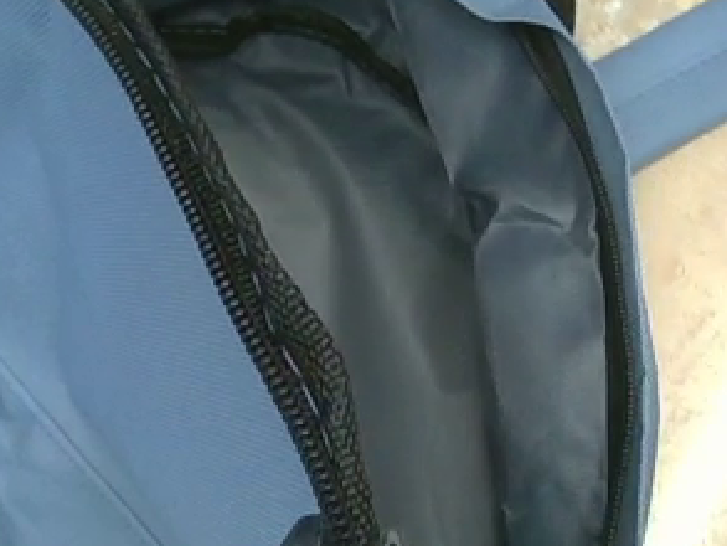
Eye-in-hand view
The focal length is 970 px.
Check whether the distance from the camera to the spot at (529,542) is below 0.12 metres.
No.

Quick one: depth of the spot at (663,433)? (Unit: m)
Approximately 0.335 metres.

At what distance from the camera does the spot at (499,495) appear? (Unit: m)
Approximately 0.299 metres.

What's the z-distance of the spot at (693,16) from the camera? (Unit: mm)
Approximately 381 millimetres.

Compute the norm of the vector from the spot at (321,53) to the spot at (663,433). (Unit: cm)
Approximately 18.2 centimetres.

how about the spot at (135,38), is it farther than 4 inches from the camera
Yes.

